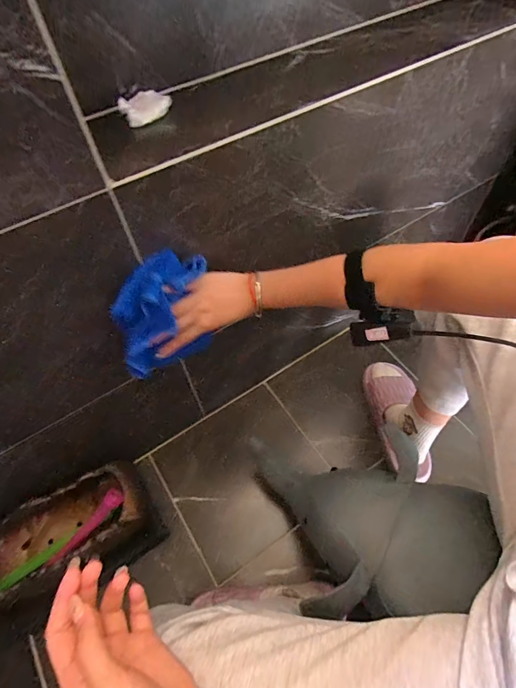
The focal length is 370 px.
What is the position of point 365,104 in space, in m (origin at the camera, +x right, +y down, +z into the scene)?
(0.133, -0.297, 0.463)

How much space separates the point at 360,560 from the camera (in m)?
0.475

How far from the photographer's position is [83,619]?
248 millimetres

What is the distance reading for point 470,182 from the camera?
774 mm

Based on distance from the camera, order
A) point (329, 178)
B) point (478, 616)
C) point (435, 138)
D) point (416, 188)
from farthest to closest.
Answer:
1. point (416, 188)
2. point (435, 138)
3. point (329, 178)
4. point (478, 616)

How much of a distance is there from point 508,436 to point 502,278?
231 millimetres

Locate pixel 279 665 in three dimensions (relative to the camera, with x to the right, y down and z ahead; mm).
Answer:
(16, 250, 289)

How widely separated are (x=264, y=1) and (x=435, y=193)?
453mm

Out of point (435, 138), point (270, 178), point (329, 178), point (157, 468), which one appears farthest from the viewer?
point (157, 468)

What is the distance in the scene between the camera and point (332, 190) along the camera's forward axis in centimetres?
53.9

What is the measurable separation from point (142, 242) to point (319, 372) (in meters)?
0.561

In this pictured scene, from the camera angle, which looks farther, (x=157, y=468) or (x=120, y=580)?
(x=157, y=468)

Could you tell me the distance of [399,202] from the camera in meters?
0.688

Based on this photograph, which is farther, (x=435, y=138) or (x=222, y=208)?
(x=435, y=138)

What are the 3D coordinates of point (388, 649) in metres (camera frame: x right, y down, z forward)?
(0.113, 0.266, 0.324)

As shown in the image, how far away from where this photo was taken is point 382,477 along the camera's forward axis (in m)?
0.548

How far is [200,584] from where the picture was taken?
2.152 feet

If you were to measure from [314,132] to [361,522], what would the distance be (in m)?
0.509

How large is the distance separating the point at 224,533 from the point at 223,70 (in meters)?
0.758

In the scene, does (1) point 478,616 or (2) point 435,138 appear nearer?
(1) point 478,616

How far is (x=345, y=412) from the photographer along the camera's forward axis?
2.756 feet

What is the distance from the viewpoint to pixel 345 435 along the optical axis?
2.689 feet

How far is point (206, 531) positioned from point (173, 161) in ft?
2.126
